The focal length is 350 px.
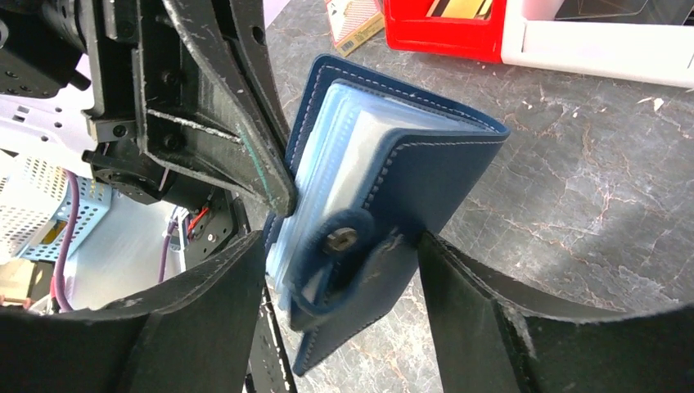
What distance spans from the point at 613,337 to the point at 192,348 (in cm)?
7.7

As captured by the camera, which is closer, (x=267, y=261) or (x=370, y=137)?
(x=370, y=137)

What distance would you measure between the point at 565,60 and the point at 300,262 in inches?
8.49

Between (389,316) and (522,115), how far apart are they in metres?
0.18

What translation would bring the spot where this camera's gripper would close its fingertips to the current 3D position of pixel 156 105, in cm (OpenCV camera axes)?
(-8.3, -5.8, 0.9)

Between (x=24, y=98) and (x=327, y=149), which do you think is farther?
(x=24, y=98)

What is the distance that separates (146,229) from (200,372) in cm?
58.6

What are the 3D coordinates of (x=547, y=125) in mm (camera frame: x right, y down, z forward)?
(144, -51, 249)

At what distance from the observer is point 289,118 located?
45.1cm

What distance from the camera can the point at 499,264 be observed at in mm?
236

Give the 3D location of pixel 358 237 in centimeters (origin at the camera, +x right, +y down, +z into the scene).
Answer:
(0.4, 1.4, 12.4)

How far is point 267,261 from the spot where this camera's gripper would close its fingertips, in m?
0.03

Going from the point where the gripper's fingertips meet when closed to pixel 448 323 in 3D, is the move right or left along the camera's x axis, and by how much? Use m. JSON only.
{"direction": "right", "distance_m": 0.032}

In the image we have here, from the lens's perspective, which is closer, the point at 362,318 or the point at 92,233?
the point at 362,318

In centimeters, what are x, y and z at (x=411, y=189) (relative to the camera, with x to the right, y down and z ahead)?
(2.3, -0.3, 12.1)

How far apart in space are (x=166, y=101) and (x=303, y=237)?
0.09 meters

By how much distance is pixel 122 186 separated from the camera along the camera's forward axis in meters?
0.38

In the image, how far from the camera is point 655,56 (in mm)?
190

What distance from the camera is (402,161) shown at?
0.11 metres

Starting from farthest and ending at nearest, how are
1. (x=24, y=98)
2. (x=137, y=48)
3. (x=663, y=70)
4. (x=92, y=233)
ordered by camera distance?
(x=92, y=233) > (x=24, y=98) > (x=663, y=70) > (x=137, y=48)

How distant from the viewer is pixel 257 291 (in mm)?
131

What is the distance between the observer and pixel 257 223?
16.26 inches

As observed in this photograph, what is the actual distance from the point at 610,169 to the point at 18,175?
84.1 centimetres

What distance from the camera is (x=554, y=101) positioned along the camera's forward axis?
252 millimetres

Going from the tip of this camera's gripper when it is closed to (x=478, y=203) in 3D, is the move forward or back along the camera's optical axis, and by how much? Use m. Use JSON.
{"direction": "forward", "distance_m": 0.110}

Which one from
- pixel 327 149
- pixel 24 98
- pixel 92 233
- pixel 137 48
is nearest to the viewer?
pixel 327 149

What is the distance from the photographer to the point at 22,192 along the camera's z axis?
2.032 ft
